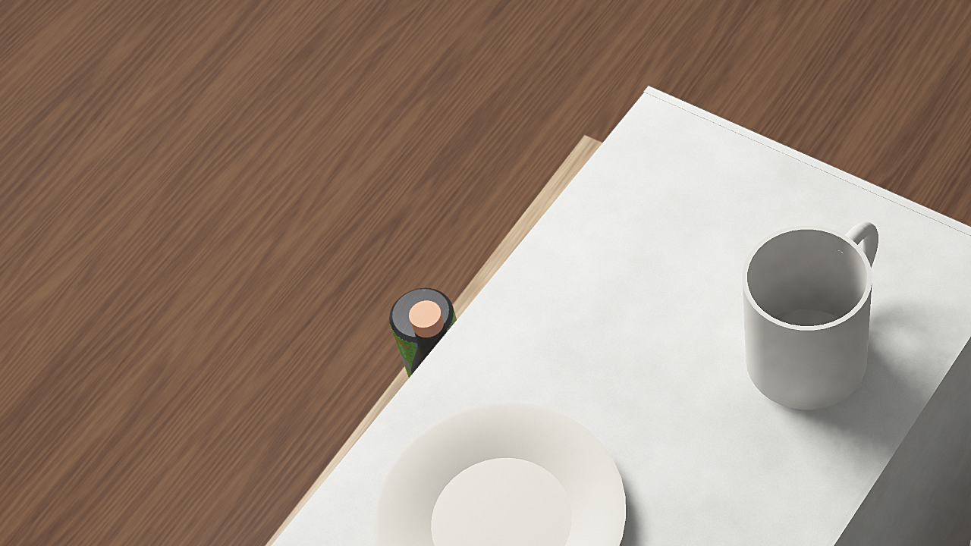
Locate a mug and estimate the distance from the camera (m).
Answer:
(809,295), 1.122 m

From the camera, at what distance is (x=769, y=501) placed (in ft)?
3.490

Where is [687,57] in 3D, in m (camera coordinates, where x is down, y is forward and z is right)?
(-0.371, 2.940, 0.347)

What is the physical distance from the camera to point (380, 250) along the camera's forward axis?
110.17 inches

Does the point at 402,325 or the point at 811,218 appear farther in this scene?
the point at 402,325

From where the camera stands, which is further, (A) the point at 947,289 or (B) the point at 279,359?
(B) the point at 279,359

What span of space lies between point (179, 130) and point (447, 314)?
142.3cm

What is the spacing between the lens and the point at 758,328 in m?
1.048

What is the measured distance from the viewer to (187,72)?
3.095 m

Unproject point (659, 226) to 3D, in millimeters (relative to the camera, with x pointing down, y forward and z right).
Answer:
(-33, 1197, 122)

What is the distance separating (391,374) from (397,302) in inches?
36.69

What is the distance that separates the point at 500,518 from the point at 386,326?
1640 millimetres

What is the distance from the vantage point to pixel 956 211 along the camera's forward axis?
8.780ft

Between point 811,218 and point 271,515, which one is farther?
point 271,515

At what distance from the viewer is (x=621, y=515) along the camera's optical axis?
1.056 metres

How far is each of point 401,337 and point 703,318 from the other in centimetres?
61.2

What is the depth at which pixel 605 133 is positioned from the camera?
2.871m

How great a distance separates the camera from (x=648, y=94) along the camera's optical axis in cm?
126.8
